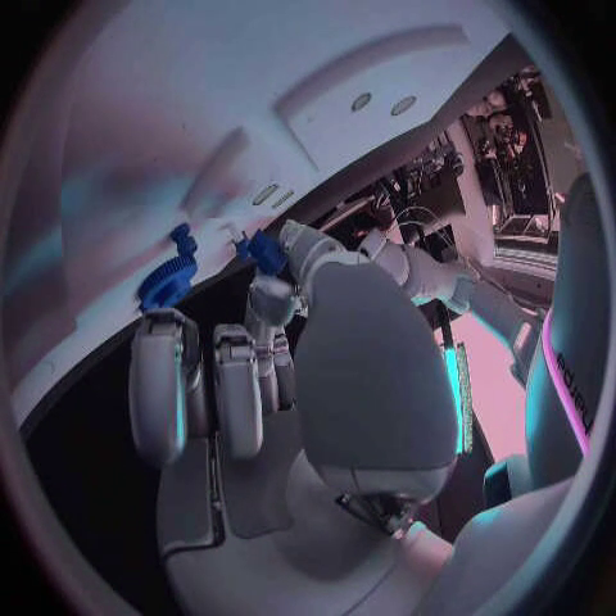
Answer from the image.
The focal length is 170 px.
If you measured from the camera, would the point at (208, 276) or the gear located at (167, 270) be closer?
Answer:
I'd say the gear located at (167, 270).
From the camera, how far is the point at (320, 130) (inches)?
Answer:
3.1 in or so.
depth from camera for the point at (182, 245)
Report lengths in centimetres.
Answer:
Around 9.4 cm.
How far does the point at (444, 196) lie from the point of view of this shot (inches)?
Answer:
It's about 35.7 in away.
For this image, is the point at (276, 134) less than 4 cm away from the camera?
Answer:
no
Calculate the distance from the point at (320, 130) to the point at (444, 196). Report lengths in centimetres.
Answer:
About 142.7 cm, straight-line.
